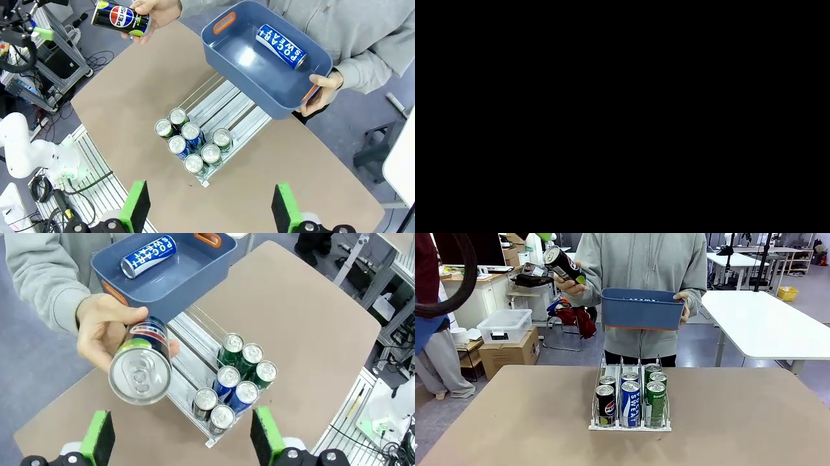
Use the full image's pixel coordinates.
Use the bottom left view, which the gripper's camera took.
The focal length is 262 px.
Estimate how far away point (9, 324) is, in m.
1.809
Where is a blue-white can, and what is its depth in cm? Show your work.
Location: (149, 256)
Opposite edges: (143, 247), (154, 265)
Apparent size = sqrt((154 - 143)^2 + (265 - 247)^2) = 21 px
True size ≈ 4.9 cm
Distance from the camera = focal length * true size / apparent size = 262 * 4.9 / 21 = 61.1 cm
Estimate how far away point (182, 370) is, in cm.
72.1
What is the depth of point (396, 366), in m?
1.672
